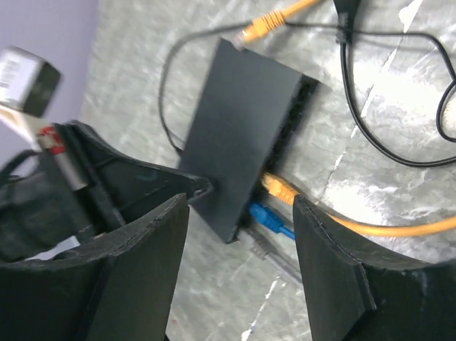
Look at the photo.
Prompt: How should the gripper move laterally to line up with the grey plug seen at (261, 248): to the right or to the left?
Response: right

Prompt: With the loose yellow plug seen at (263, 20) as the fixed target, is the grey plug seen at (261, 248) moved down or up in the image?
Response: up

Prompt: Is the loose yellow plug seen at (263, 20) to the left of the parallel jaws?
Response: No

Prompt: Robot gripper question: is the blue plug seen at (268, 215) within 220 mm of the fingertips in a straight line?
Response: Yes

